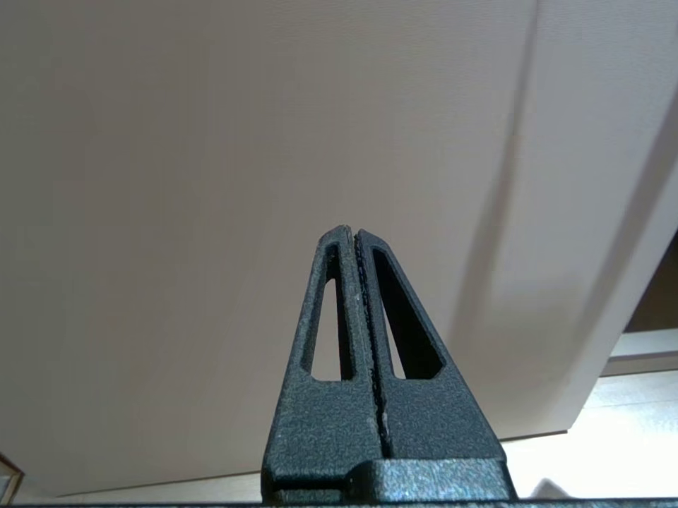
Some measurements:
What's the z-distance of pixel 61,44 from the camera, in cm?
34.4 cm.
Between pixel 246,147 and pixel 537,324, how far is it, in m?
0.434 m.
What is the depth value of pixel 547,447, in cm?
79.5 cm.
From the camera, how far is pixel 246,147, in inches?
16.4 in.
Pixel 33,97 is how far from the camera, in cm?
36.4 cm.
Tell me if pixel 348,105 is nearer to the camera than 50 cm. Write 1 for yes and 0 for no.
1
